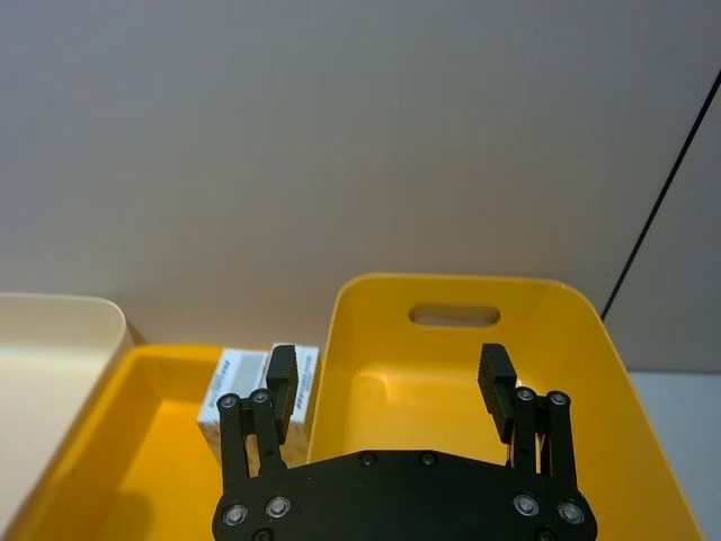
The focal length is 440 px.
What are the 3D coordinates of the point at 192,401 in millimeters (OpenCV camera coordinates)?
(-157, 121, 406)

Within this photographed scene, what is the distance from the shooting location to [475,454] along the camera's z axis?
14.80 inches

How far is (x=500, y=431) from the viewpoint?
5.73 inches

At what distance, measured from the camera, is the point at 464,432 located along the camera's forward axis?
15.39 inches

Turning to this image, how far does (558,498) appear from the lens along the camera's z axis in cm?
11.1

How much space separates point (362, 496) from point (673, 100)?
0.293 metres

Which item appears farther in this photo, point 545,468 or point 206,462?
point 206,462

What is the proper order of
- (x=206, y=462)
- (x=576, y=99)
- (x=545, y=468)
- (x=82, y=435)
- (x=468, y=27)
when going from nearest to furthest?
(x=545, y=468) < (x=468, y=27) < (x=576, y=99) < (x=82, y=435) < (x=206, y=462)

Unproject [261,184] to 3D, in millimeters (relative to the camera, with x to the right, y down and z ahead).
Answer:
(-74, -63, 324)

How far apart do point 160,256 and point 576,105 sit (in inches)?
13.19

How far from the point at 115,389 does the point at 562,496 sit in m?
0.342

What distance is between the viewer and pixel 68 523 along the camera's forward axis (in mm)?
297

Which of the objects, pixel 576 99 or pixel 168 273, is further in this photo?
pixel 168 273

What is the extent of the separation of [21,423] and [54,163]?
0.247m

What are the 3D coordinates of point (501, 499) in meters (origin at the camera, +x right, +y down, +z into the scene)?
(0.035, 0.057, 0.110)

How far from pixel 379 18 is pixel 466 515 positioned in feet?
0.809

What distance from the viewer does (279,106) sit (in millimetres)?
285

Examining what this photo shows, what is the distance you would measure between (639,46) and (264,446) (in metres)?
0.284

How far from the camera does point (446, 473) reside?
0.379ft

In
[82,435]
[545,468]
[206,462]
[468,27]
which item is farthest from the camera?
[206,462]

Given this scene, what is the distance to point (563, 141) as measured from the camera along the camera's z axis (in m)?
0.288

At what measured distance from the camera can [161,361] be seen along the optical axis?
372 millimetres

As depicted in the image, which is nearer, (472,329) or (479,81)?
(479,81)
